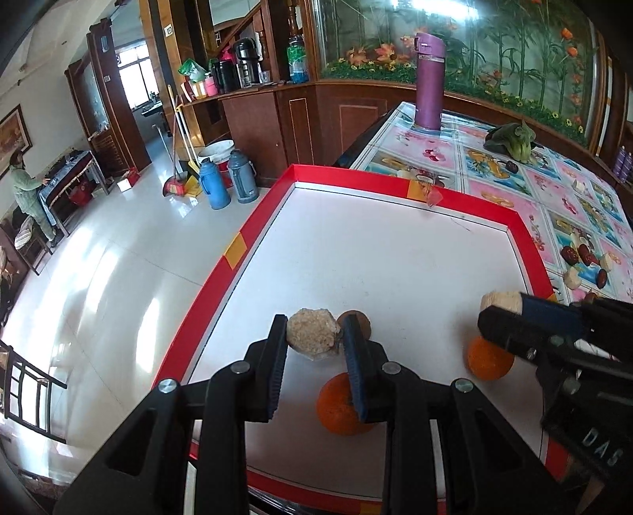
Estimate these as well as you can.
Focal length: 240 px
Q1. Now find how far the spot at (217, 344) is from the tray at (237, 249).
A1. about 3 inches

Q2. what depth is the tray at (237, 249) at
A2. about 7 inches

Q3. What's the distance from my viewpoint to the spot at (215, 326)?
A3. about 6 inches

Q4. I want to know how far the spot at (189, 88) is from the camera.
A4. about 50 inches

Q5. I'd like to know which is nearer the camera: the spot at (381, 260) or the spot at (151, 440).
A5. the spot at (151, 440)

